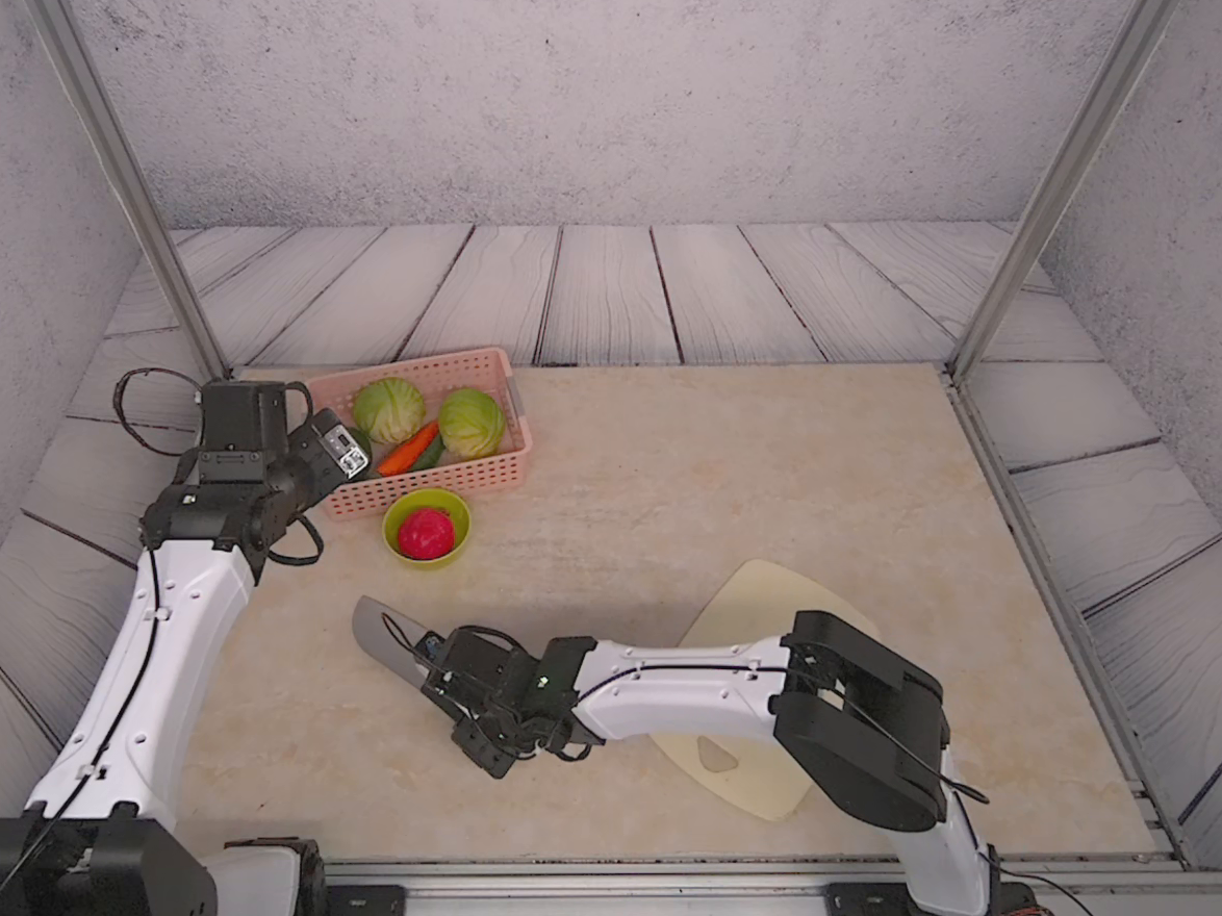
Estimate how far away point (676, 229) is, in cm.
108.6
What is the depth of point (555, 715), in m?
0.613
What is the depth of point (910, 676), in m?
0.522
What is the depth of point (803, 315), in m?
1.200
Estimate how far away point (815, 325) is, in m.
1.216
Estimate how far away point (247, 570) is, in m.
0.542
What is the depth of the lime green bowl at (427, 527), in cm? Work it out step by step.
Physical span ≈ 11.7 cm
Edges: (380, 527), (474, 527)
Apparent span = 474 - 380 = 94 px
Focal length ≈ 790 px
Distance from the camera = focal length * physical span / apparent span = 790 * 11.7 / 94 = 98.3 cm
